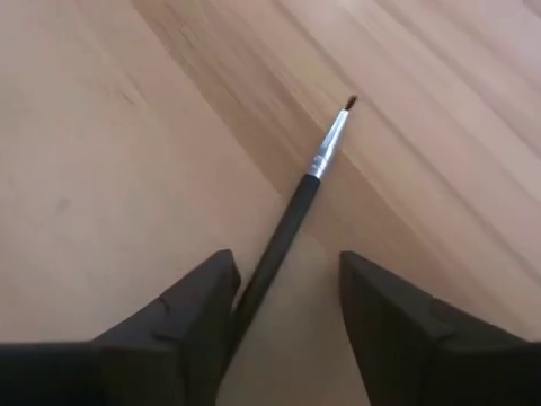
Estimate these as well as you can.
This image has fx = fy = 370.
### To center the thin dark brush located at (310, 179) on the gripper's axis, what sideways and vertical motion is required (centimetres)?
0.7 centimetres right; 2.5 centimetres up

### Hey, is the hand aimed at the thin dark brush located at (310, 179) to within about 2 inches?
Yes

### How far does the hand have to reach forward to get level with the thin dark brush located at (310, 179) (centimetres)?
Approx. 0.7 centimetres

